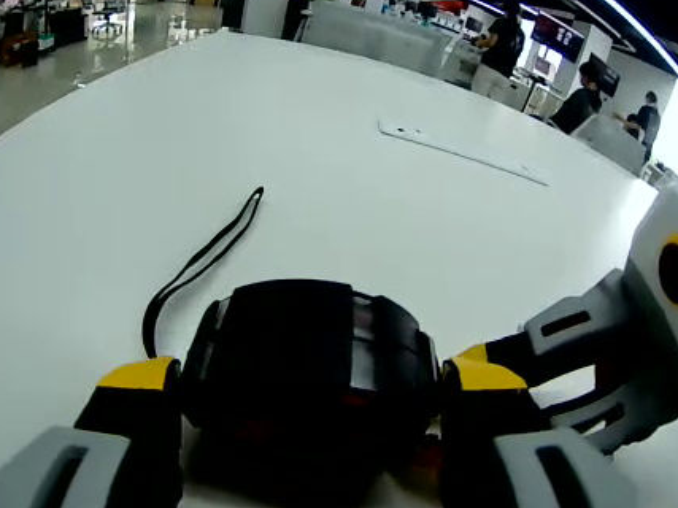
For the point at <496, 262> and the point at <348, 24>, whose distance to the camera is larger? The point at <348, 24>.
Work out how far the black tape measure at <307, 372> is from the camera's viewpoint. 8 centimetres.
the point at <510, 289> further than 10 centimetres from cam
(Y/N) Y.
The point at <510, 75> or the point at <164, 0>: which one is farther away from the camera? The point at <164, 0>.
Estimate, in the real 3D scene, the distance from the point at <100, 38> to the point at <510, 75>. 506 centimetres.
